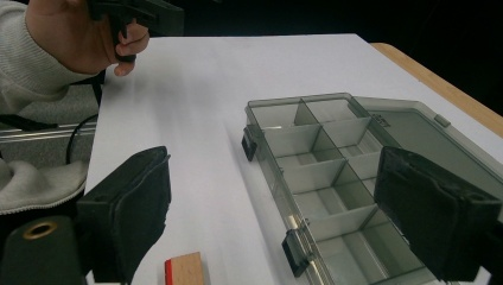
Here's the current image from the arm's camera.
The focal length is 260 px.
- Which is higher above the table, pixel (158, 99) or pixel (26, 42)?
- Pixel (26, 42) is higher.
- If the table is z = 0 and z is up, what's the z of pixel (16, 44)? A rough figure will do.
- It's 0.07 metres up.
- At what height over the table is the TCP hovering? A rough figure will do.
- The drop is 0.12 metres.
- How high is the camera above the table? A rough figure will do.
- The camera is at 0.20 metres.
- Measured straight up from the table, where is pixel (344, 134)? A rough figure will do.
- Its height is 0.02 metres.
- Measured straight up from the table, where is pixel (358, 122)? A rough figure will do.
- Its height is 0.04 metres.
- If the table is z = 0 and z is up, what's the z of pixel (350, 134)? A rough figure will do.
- It's 0.02 metres up.
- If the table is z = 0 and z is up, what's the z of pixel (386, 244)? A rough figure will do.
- It's 0.02 metres up.
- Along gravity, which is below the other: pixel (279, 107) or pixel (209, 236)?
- Pixel (209, 236) is lower.
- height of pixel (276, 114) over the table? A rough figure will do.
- It's 0.02 metres up.
